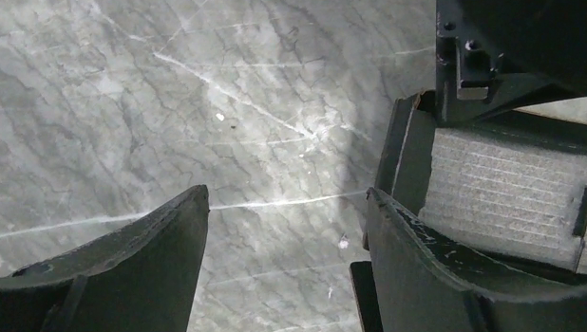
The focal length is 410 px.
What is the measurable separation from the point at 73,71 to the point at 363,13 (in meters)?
0.15

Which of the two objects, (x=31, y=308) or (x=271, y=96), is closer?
(x=31, y=308)

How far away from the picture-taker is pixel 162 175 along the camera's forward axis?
0.22 meters

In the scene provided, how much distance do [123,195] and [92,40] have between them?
0.08 metres

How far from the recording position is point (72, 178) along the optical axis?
0.22 m

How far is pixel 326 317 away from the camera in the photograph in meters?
0.24

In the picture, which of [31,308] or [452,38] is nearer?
[31,308]

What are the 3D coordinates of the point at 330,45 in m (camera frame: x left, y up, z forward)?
(-0.020, 0.066, 0.220)

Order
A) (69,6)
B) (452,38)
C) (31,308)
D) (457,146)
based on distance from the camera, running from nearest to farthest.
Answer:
(31,308), (452,38), (69,6), (457,146)

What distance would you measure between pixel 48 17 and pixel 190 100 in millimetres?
80

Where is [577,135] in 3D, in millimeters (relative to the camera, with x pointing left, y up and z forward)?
(-159, 17, 222)

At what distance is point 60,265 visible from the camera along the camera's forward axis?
79 millimetres

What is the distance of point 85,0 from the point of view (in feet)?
0.67

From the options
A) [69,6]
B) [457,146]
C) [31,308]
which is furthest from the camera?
[457,146]

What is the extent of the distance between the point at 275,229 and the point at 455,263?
0.517ft

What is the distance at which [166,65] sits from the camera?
213mm

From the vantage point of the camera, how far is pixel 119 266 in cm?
7.9

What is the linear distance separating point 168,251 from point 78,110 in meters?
0.14

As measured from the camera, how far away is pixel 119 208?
220 mm

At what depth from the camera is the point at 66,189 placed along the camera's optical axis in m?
0.22

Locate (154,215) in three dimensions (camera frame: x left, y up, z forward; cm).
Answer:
(3.7, -1.3, 11.2)

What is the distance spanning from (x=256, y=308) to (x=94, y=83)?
15.0 centimetres
